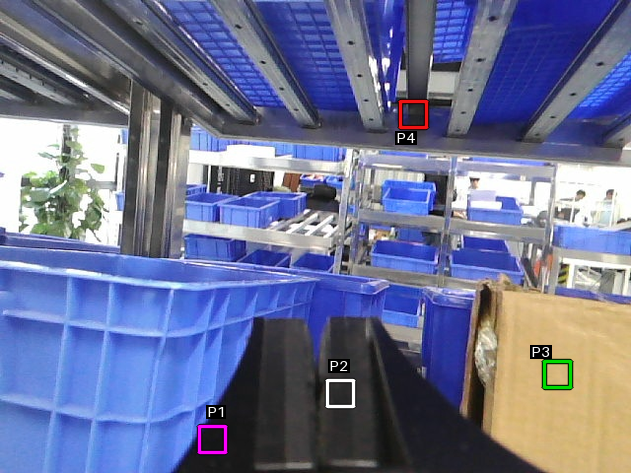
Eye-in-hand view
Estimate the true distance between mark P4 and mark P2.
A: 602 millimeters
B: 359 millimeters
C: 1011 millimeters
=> C
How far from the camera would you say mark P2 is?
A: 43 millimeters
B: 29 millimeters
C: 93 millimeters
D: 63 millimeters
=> C
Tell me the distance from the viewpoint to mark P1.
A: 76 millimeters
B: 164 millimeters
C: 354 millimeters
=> A
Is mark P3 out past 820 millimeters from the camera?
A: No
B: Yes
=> A
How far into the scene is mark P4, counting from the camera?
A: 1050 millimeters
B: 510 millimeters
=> A
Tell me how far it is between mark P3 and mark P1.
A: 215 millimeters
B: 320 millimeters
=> B
